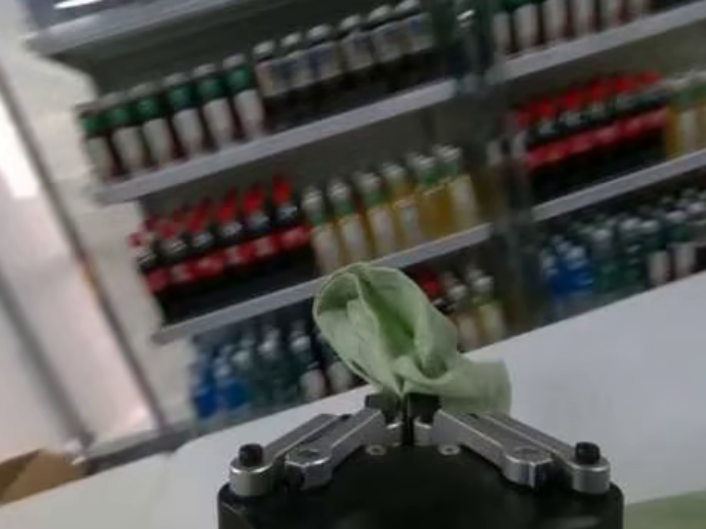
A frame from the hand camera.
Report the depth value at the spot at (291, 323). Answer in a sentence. The camera's distance to the spot at (291, 323) comes out to 1.44 metres.
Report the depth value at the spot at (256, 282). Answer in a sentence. The camera's distance to the spot at (256, 282) comes out to 1.28 metres.
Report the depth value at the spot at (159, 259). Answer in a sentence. The camera's distance to the spot at (159, 259) comes out to 1.23 metres.
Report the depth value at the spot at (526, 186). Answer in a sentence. The camera's distance to the spot at (526, 186) comes out to 1.17 metres.
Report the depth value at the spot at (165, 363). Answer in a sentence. The camera's distance to the spot at (165, 363) comes out to 1.73 metres.
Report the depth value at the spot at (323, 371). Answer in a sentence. The camera's distance to the spot at (323, 371) comes out to 1.35 metres.
